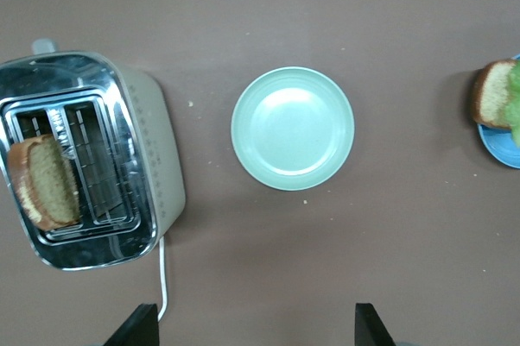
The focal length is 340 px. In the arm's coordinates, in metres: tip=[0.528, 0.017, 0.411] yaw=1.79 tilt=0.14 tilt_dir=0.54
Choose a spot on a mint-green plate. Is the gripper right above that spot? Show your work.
Mint-green plate: at (292, 130)
Where the gripper would land: (261, 167)
Gap right in the image ~ 0.053 m
Gap up in the image ~ 0.060 m
Image right, in the arm's axes = (cos(yaw), sin(yaw)) = (cos(1.79), sin(1.79)) = (-0.217, 0.976)
Image up, in the arm's axes = (-sin(yaw), cos(yaw)) = (-0.976, -0.217)
Move = gap right * image right + gap up * image up = 0.053 * (-0.217, 0.976) + 0.060 * (-0.976, -0.217) = (-0.070, 0.039) m
Goal = tip + move = (0.528, 0.017) + (-0.070, 0.039) = (0.458, 0.056) m
Length of the move = sqrt((-0.070)**2 + 0.039**2) = 0.080 m
Lined up (within 0.02 m)? 0.080 >= 0.02, so no
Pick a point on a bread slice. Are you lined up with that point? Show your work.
Bread slice: at (41, 173)
Where the gripper would land: (261, 167)
Gap right in the image ~ -0.235 m
Gap up in the image ~ 0.035 m
Image right, in the arm's axes = (cos(yaw), sin(yaw)) = (cos(1.79), sin(1.79)) = (-0.217, 0.976)
Image up, in the arm's axes = (-sin(yaw), cos(yaw)) = (-0.976, -0.217)
Move = gap right * image right + gap up * image up = -0.235 * (-0.217, 0.976) + 0.035 * (-0.976, -0.217) = (0.017, -0.237) m
Goal = tip + move = (0.528, 0.017) + (0.017, -0.237) = (0.545, -0.220) m
Length of the move = sqrt(0.017**2 + (-0.237)**2) = 0.238 m
Lined up (within 0.02 m)? 0.238 >= 0.02, so no
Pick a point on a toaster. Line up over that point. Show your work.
Toaster: at (102, 109)
Where the gripper would land: (261, 167)
Gap right in the image ~ -0.172 m
Gap up in the image ~ 0.102 m
Image right, in the arm's axes = (cos(yaw), sin(yaw)) = (cos(1.79), sin(1.79)) = (-0.217, 0.976)
Image up, in the arm's axes = (-sin(yaw), cos(yaw)) = (-0.976, -0.217)
Move = gap right * image right + gap up * image up = -0.172 * (-0.217, 0.976) + 0.102 * (-0.976, -0.217) = (-0.062, -0.190) m
Goal = tip + move = (0.528, 0.017) + (-0.062, -0.190) = (0.466, -0.173) m
Length of the move = sqrt((-0.062)**2 + (-0.190)**2) = 0.200 m
Lined up to begin with (within 0.02 m)? 0.200 >= 0.02, so no
